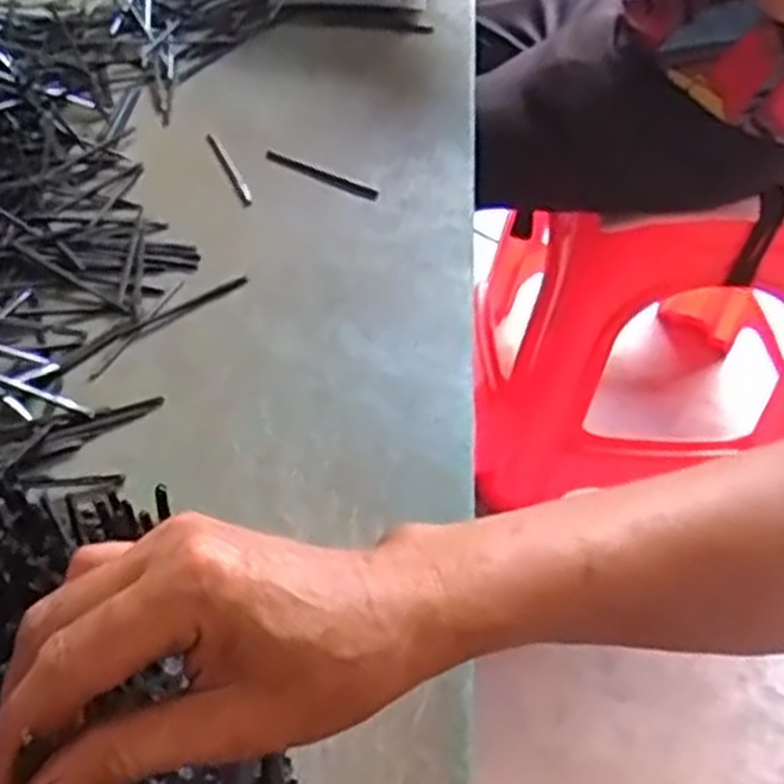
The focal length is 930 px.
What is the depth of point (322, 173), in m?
0.687
